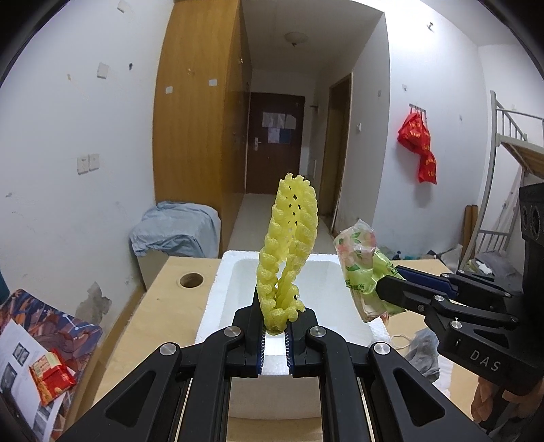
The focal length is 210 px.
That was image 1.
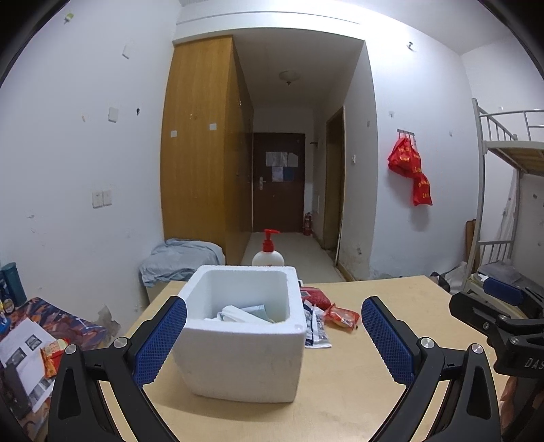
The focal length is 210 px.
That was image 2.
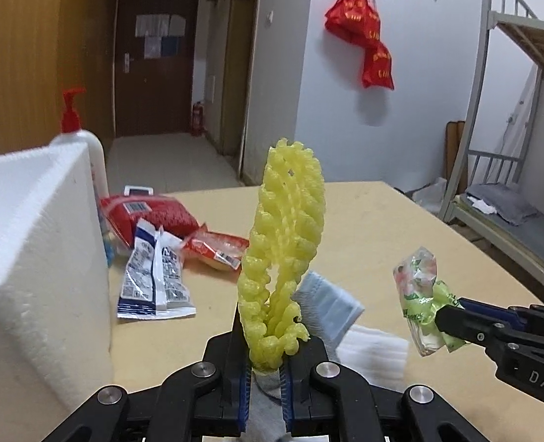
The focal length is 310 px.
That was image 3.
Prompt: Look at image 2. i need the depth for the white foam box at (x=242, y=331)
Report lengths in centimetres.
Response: 20.5

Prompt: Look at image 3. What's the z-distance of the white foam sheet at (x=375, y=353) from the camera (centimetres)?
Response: 25.3

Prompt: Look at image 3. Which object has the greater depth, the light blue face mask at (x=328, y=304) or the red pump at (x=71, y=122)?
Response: red pump

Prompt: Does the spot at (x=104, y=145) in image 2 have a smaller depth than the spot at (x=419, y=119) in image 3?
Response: Yes.

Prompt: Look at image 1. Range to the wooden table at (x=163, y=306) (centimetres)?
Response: 37.9

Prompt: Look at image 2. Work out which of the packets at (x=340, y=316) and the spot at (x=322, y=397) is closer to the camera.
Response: spot at (x=322, y=397)

